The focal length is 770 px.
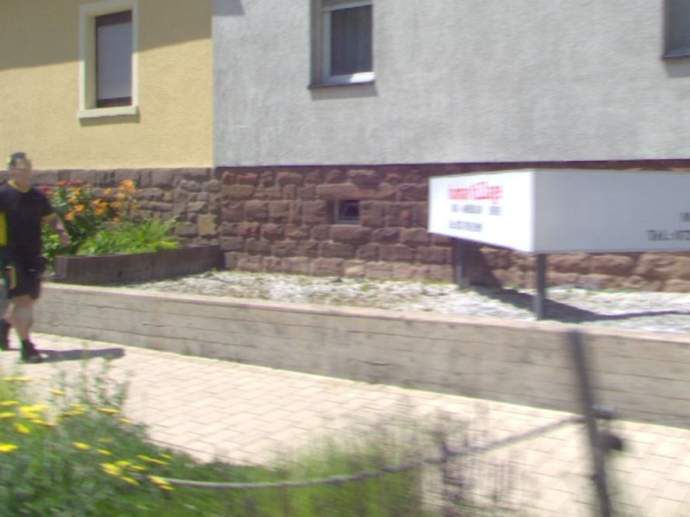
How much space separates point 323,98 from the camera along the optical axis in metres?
9.46

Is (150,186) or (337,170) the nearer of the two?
(337,170)

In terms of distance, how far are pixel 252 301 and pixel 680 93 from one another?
460cm

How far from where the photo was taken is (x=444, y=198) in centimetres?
802

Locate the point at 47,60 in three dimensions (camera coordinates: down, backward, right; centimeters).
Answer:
(-311, -1274, -482)

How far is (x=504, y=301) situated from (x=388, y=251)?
225 cm

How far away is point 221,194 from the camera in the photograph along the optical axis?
10.6m

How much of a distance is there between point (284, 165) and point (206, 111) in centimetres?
165

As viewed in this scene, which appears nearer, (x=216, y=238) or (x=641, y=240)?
(x=641, y=240)

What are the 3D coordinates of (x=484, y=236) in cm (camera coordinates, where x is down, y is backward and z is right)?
(-19, -670, 123)

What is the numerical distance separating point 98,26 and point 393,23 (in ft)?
18.7

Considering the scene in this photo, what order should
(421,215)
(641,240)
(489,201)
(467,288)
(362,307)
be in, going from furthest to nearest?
1. (421,215)
2. (467,288)
3. (362,307)
4. (489,201)
5. (641,240)

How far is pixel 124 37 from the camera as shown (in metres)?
11.9

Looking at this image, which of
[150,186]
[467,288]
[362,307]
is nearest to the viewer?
[362,307]

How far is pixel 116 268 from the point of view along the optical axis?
30.0 feet

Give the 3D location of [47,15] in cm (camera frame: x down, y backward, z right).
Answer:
(-383, -1274, -484)

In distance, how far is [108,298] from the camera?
25.1 feet

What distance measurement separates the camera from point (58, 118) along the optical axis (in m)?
12.6

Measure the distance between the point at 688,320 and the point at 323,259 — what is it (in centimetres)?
494

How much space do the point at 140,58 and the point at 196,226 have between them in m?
2.64

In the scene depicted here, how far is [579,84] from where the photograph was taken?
24.8 feet

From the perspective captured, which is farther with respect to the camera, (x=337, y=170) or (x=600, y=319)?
(x=337, y=170)

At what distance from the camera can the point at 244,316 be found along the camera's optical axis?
662cm
